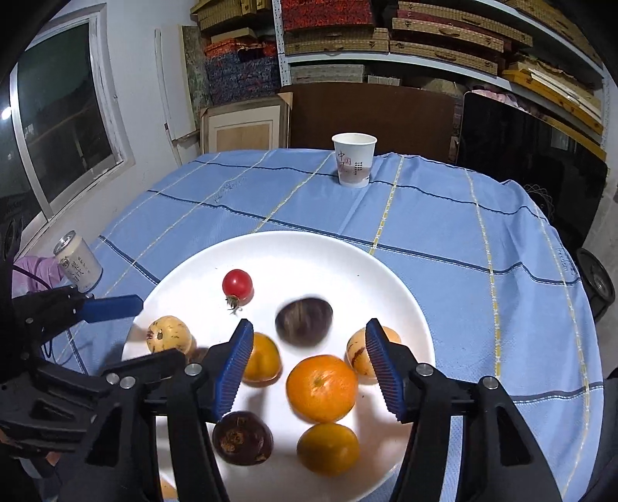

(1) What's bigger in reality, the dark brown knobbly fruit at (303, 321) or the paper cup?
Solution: paper cup
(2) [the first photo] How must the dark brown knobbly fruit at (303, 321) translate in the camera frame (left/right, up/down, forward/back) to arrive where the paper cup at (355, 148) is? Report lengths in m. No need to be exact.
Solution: 0.07 to the right; 0.22 up; 0.16 forward
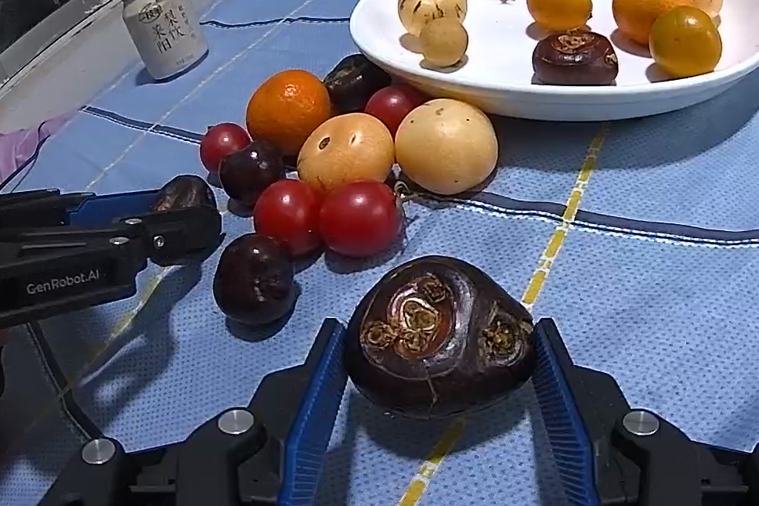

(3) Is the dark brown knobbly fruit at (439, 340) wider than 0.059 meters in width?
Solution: No
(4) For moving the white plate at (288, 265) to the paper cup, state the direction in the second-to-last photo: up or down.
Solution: up
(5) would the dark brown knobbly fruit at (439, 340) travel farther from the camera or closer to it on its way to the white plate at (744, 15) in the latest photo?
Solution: farther
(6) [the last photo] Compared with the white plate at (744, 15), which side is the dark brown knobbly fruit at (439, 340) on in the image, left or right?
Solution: left
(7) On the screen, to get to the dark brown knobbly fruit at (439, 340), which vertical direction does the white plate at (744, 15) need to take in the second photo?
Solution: down
